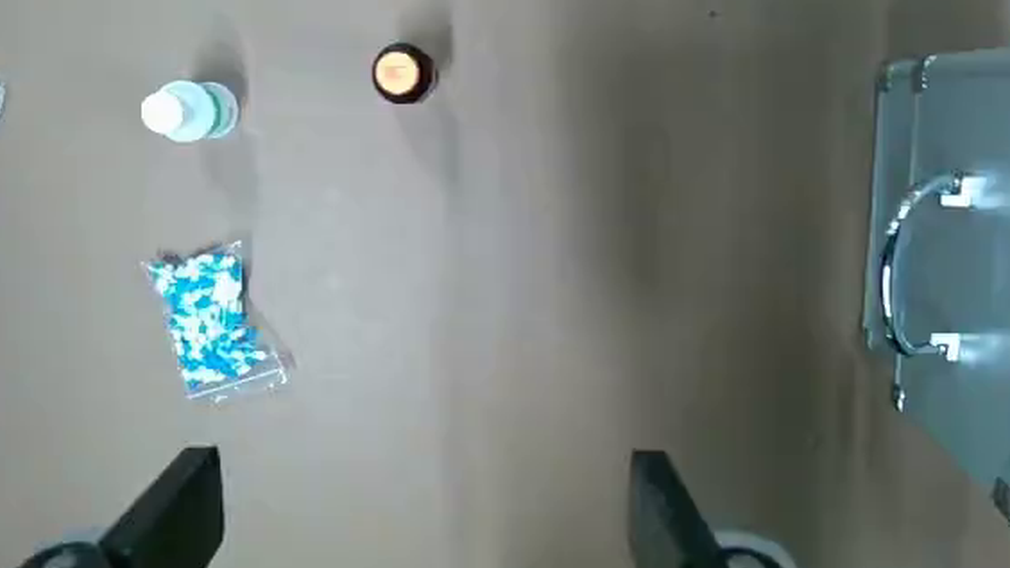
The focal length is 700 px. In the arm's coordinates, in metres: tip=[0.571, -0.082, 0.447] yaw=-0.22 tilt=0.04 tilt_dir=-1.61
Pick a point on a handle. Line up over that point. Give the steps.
Handle: at (942, 185)
Going straight down, the gripper lands at: (461, 205)
Gap right in the picture ≈ 0.290 m
Gap up in the picture ≈ 0.034 m
Picture right, in the arm's axes = (cos(yaw), sin(yaw)) = (cos(-0.22), sin(-0.22)) = (0.976, -0.218)
Picture up, in the arm's axes = (-sin(yaw), cos(yaw)) = (0.218, 0.976)
Move = gap right × picture right + gap up × picture up = 0.290 × (0.976, -0.218) + 0.034 × (0.218, 0.976) = (0.290, -0.030) m
Goal = tip + move = (0.571, -0.082) + (0.290, -0.030) = (0.861, -0.112) m
Length of the move = √(0.290² + (-0.030)²) = 0.292 m
Lined up before moving (within 0.02 m)? 0.292 ≥ 0.02, so no
